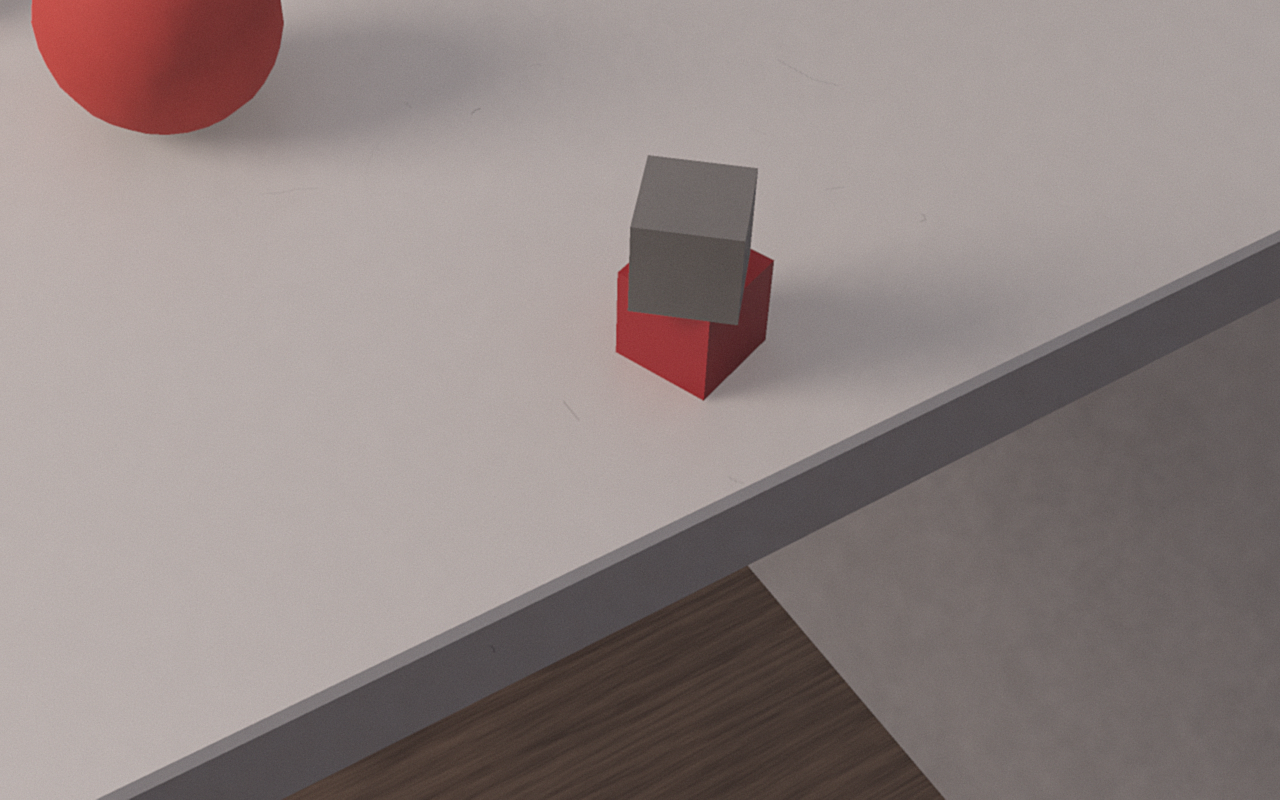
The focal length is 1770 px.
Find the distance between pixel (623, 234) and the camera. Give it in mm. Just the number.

464

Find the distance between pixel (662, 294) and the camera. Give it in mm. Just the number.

400

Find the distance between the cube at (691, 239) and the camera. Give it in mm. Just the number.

387

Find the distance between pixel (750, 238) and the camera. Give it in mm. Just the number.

411

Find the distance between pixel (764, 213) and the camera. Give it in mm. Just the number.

471

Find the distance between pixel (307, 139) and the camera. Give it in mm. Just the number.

488

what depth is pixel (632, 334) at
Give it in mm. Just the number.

425

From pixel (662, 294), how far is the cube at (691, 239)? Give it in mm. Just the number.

18

